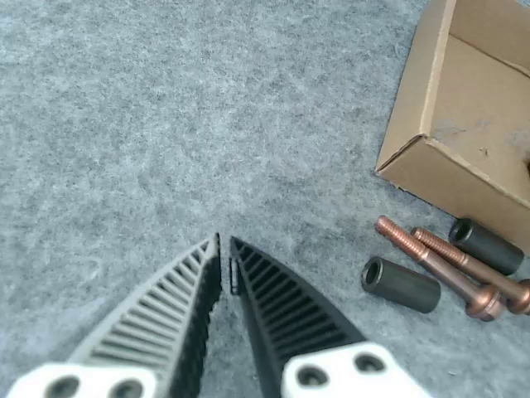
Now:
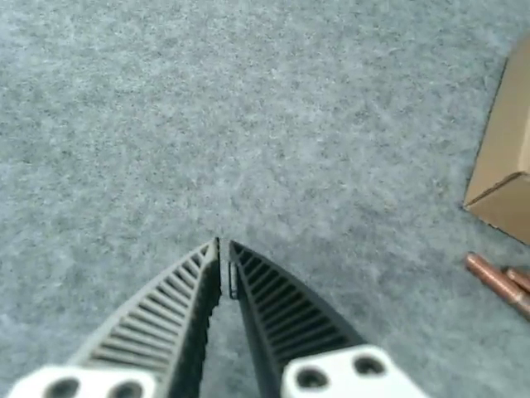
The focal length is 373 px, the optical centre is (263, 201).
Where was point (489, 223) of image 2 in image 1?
[399, 186]
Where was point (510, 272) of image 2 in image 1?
[417, 232]
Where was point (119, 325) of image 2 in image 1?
on the gripper
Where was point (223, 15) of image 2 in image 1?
out of view
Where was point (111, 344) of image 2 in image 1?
on the gripper
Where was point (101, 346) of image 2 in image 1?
on the gripper
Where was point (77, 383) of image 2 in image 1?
on the gripper
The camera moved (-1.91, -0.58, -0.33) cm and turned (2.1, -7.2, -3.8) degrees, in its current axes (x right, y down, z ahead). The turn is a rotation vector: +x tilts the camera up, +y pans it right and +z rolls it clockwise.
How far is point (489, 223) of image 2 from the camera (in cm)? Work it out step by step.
Match in image 1: (399, 186)
Lens distortion: small
With the camera's turn undone = (399, 186) rotated by (-2.1, 7.2, 3.8) degrees = (455, 210)
Parallax in x = 455 - 489 = -34 px
Pixels from centre = 455 - 263 = 192 px
Depth = (focal length × move right - pixels from centre × move ahead) / parallax = (373 × (-1.91) - 192 × (-0.33)) / (-34) = (-712.43 - (-63.36)) / (-34) = -649.07 / (-34) = 19.1 cm
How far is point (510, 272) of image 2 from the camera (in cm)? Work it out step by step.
Match in image 1: (417, 232)
Lens distortion: small
With the camera's turn undone = (417, 232) rotated by (-2.1, 7.2, 3.8) degrees = (473, 261)
Parallax in x = 473 - 510 = -37 px
Pixels from centre = 473 - 263 = 210 px
Depth = (focal length × move right - pixels from centre × move ahead) / parallax = (373 × (-1.91) - 210 × (-0.33)) / (-37) = (-712.43 - (-69.3)) / (-37) = -643.13 / (-37) = 17.4 cm
